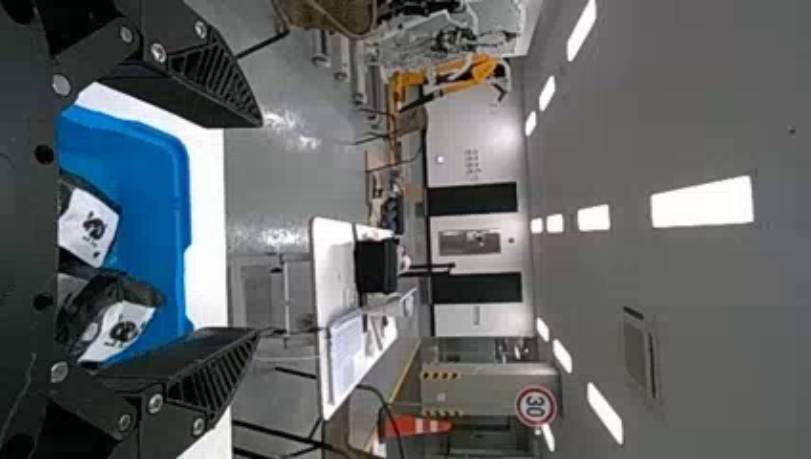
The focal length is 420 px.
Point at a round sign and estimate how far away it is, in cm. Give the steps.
Position in the image: (534, 406)
Endpoints: (517, 411), (554, 401)
Span in pixels = √((554 - 517)² + (411 - 401)²) = 38 px
Actual span ≈ 45.4 cm
Depth = focal length × actual span / span in pixels = 420 × 45.4 / 38 = 501.8 cm
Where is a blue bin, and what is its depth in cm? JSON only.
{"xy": [180, 192], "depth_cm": 45.4}
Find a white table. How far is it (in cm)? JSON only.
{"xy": [207, 192], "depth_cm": 62.5}
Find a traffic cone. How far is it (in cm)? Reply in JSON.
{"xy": [416, 425], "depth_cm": 482.1}
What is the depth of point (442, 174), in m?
8.922
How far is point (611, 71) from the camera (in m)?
4.178
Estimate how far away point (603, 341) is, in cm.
488.1
